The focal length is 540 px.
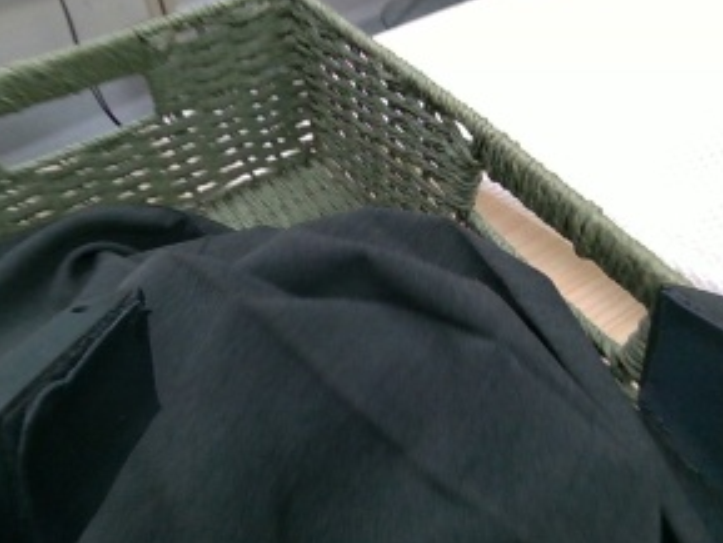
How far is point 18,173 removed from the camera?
0.848ft

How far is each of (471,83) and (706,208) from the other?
17.3 centimetres

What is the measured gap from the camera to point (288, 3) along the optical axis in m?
0.262

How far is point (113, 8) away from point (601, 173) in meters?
1.220

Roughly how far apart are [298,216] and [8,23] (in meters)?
1.116

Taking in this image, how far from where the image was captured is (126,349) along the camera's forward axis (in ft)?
0.255

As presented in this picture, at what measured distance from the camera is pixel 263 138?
31.1 cm

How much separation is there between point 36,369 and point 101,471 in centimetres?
1.8

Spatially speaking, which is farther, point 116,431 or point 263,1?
point 263,1

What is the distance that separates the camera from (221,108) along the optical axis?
0.285 meters

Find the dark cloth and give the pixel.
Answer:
(376, 386)

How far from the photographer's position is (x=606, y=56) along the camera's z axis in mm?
410

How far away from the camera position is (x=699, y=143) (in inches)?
13.67

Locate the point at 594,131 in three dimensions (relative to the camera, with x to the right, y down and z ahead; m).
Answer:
(0.152, -0.092, 0.359)

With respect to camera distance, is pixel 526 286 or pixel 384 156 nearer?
pixel 526 286

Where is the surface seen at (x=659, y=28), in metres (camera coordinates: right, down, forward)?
(0.233, -0.190, 0.431)

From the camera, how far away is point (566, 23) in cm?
43.6

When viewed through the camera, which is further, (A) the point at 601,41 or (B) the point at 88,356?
(A) the point at 601,41
